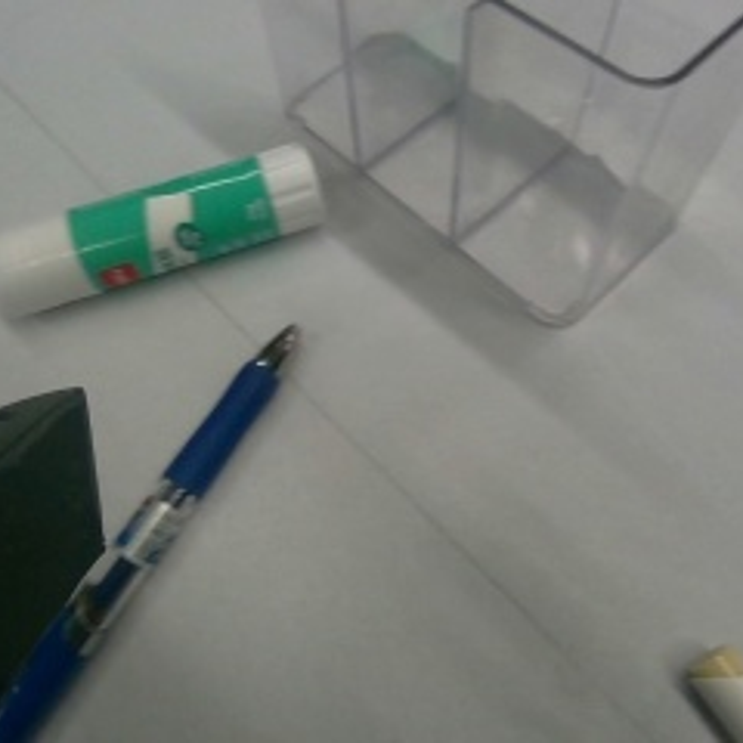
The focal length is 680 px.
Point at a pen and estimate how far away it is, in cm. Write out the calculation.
Location: (66, 648)
Edge pixels: (126, 524), (166, 553)
Span in the image = sqrt((166 - 126)**2 + (553 - 524)**2) = 49 px
Physical span ~ 1.2 cm
Depth = focal length * physical span / span in the image = 680 * 1.2 / 49 = 16.7 cm
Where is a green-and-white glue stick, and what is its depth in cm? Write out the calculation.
Location: (230, 208)
Edge pixels: (140, 188), (164, 271)
Span in the image = sqrt((164 - 140)**2 + (271 - 188)**2) = 86 px
Physical span ~ 2.4 cm
Depth = focal length * physical span / span in the image = 680 * 2.4 / 86 = 19.0 cm
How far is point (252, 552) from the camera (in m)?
0.17
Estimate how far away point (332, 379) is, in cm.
18.9
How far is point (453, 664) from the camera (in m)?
0.15
